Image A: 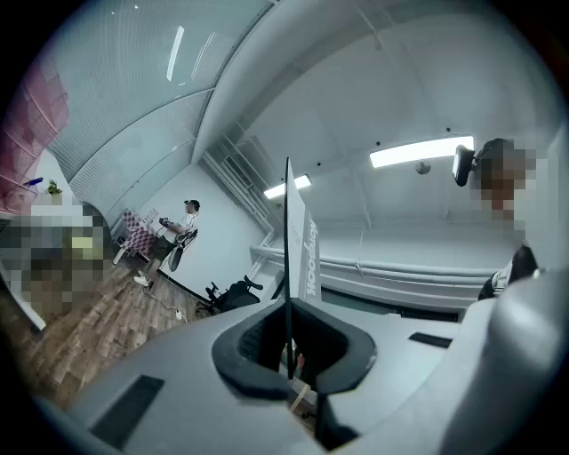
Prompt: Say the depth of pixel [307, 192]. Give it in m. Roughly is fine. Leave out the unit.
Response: 3.1

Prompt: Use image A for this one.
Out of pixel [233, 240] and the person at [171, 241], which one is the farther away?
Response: pixel [233, 240]

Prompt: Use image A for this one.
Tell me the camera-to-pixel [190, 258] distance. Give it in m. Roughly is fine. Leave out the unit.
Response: 2.6

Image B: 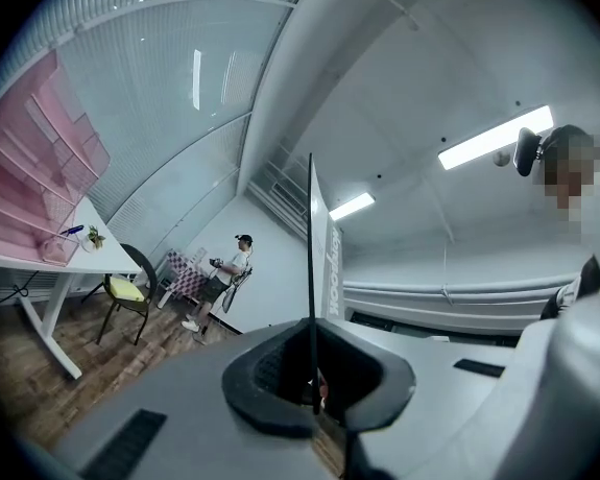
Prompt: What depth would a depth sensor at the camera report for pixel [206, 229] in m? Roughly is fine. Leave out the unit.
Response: 2.9

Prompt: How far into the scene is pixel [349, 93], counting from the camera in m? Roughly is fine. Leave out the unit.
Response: 1.5

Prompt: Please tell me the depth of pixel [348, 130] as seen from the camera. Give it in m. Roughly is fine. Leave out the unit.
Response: 2.0

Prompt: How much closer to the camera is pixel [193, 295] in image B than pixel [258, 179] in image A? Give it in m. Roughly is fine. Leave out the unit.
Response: 1.3

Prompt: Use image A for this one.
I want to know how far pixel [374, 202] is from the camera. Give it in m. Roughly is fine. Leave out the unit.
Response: 2.4

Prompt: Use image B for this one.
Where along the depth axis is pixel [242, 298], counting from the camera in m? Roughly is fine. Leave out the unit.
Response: 3.0

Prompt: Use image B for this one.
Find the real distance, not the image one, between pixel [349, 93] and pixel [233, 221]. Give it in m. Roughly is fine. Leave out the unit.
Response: 3.1

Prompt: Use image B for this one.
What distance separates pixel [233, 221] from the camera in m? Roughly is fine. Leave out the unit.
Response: 3.3

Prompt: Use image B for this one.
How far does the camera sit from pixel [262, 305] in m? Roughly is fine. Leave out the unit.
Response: 3.2

